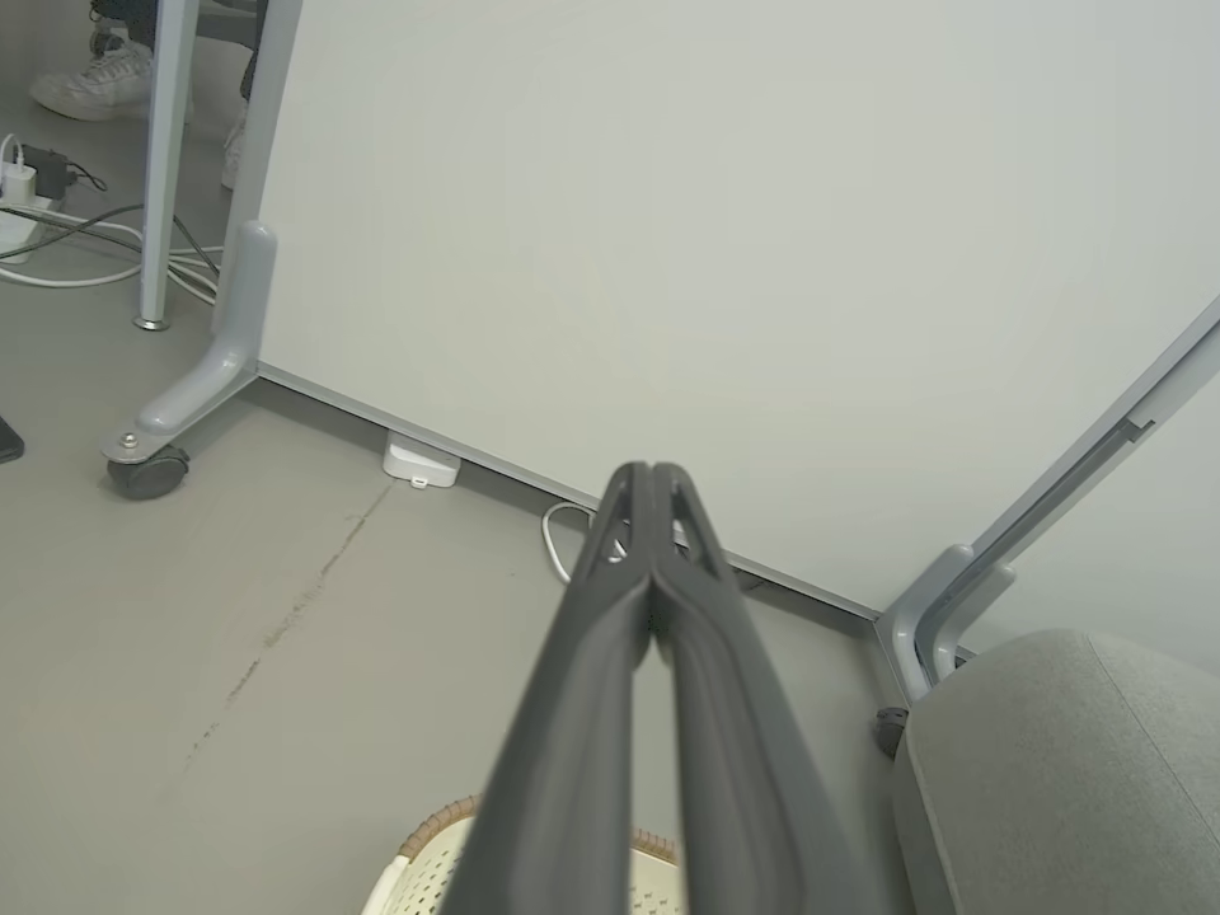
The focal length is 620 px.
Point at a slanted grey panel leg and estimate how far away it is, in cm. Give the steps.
Pixel: (225, 370)
Opposite edges: (146, 459), (273, 263)
Span in pixels = sqrt((273 - 146)**2 + (459 - 263)**2) = 234 px
Physical span ~ 24.4 cm
Depth = focal length * physical span / span in pixels = 620 * 24.4 / 234 = 64.6 cm
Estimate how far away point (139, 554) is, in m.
0.574
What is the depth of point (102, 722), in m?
0.459
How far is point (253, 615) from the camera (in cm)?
58.1
